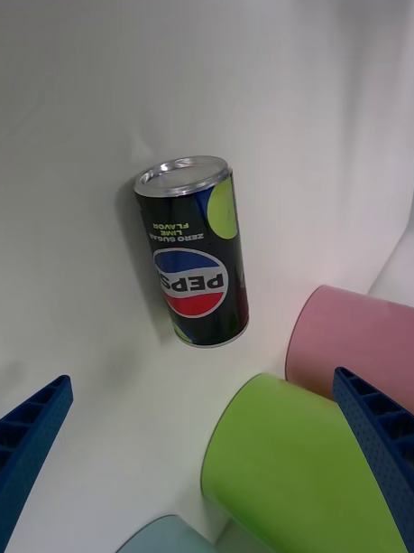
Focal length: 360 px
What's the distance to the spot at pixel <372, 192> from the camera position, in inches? That's 22.2 inches.
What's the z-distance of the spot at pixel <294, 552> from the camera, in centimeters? The depth is 28.4 centimeters.
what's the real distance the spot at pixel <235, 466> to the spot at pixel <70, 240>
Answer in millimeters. Best guess: 260 millimeters.
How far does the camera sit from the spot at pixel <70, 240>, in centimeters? Close to 17.4 centimeters.
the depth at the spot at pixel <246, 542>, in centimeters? Around 42.1 centimeters.
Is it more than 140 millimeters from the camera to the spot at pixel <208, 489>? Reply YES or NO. YES
